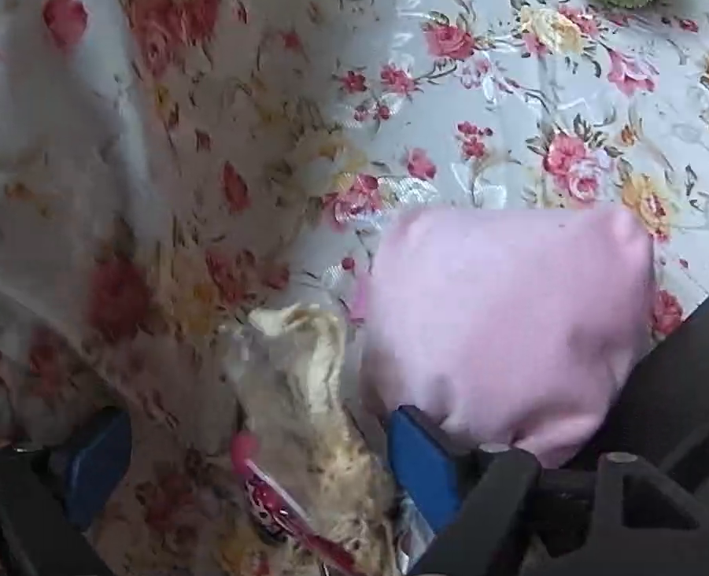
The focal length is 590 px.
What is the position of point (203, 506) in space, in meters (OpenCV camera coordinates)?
(-0.050, 0.075, 0.186)

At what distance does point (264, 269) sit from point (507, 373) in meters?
0.106

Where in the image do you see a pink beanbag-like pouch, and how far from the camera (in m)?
(509,320), 0.144 m

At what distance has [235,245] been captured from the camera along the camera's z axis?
211mm

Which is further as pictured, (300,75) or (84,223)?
(300,75)

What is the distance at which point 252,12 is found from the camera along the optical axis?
213 mm

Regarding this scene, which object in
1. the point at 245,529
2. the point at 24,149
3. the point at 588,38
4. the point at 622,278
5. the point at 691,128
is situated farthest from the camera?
the point at 588,38

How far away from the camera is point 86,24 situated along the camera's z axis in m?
0.127

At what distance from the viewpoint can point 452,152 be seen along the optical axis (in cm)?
22.7

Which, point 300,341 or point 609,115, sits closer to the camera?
point 300,341

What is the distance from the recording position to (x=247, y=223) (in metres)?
0.215

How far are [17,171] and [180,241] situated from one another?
0.072 meters

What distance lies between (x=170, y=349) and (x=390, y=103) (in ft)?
0.449

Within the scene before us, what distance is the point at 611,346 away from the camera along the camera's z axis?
14.2 cm

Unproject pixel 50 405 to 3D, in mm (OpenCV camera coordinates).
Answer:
(-72, 29, 126)

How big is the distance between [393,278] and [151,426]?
0.086 metres

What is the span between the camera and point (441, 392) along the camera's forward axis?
0.147 m

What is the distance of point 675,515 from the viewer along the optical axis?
0.252 feet
